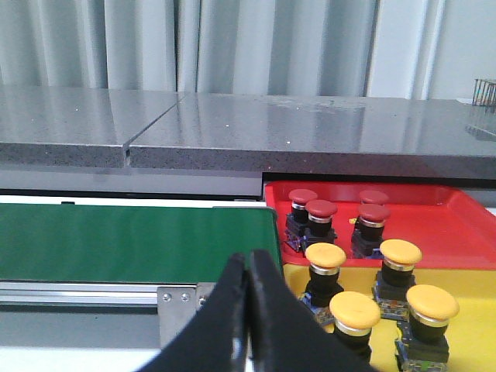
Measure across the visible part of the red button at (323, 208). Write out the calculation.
True size ≈ 3.7 cm
Edge pixels: (305, 206), (337, 211)
Apparent size = √((337 - 305)² + (211 - 206)²) = 32 px
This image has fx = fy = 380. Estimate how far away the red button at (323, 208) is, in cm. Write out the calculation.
Depth = focal length · true size / apparent size = 380 · 3.7 / 32 = 43.9 cm
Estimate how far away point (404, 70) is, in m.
1.195
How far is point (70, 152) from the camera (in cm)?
61.8
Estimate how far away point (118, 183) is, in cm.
65.2
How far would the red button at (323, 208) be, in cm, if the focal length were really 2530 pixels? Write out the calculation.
Depth = focal length · true size / apparent size = 2530 · 3.7 / 32 = 292.5 cm
